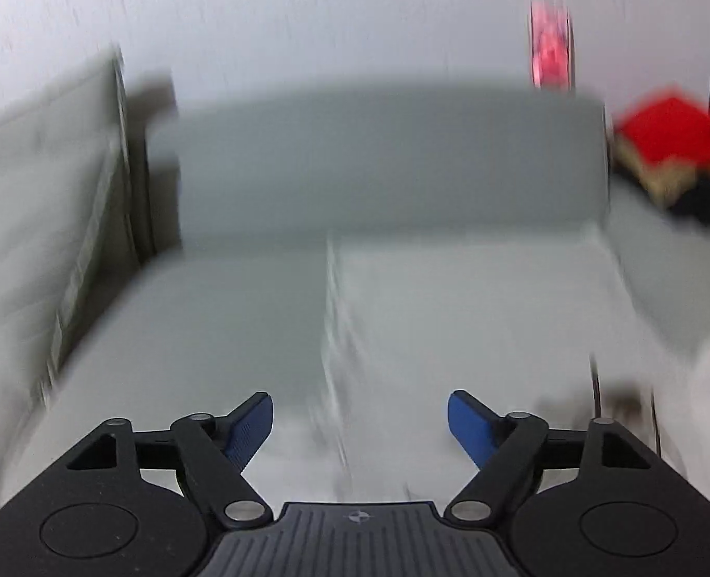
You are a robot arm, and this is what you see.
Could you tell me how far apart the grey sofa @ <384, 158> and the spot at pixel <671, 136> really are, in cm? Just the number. 49.7
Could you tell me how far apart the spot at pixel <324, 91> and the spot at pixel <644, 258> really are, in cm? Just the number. 57.4
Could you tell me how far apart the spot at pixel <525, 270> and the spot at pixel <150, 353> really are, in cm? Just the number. 52.6
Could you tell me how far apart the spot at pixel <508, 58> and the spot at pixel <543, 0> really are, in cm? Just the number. 14.7
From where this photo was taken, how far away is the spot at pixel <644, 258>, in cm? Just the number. 46.0
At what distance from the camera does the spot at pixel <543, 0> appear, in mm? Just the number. 503
